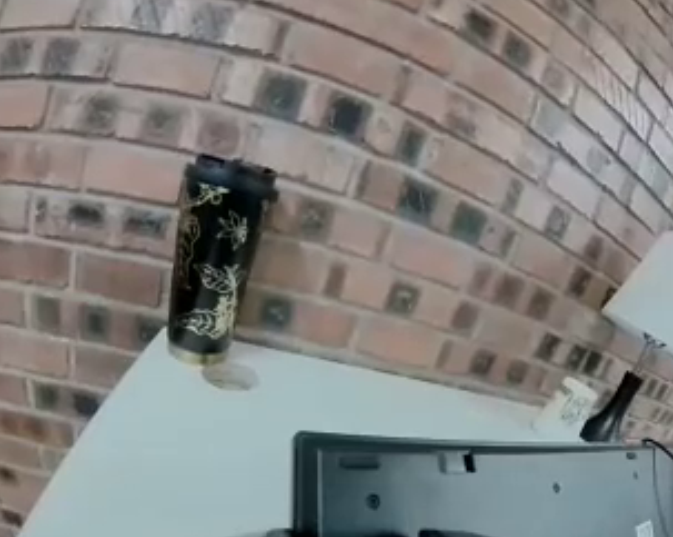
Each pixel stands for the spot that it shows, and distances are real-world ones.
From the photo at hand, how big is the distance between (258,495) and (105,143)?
39.5 centimetres

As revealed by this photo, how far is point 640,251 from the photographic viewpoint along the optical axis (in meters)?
0.508

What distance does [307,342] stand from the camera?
0.424 meters

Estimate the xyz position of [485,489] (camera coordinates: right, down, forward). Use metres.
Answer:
(0.053, 0.075, 0.093)

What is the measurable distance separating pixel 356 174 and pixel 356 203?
0.109 ft

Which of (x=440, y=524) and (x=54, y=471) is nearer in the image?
(x=440, y=524)

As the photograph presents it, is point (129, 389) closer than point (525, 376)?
Yes

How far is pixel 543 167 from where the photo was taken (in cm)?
44.4

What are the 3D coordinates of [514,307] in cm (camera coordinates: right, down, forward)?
(26.9, 4.8, 47.3)

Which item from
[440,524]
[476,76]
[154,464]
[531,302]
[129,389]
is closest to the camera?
[440,524]

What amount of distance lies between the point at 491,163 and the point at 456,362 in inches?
11.25

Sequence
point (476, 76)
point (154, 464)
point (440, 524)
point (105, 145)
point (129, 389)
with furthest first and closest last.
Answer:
point (476, 76)
point (105, 145)
point (129, 389)
point (154, 464)
point (440, 524)

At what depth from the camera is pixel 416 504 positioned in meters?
0.086

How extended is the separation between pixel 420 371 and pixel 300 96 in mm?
387

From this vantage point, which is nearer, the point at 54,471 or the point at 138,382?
the point at 138,382

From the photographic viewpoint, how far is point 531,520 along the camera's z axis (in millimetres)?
90

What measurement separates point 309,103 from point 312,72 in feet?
0.119

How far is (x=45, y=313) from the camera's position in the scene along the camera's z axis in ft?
1.163

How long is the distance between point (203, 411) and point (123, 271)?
0.728 ft

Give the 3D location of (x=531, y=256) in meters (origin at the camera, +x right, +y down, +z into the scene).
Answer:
(0.286, -0.031, 0.464)

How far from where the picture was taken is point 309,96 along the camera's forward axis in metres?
0.381

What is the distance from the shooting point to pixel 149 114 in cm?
35.2

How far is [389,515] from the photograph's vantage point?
0.083m
